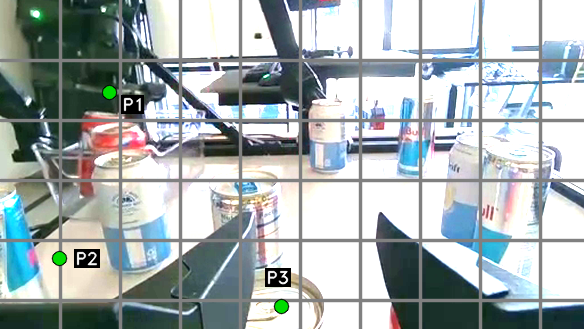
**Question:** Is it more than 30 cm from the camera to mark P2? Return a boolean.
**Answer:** true

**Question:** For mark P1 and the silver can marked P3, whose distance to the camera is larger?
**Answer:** That's mark P1.

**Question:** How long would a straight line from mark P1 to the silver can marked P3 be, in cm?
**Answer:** ~46.8 cm

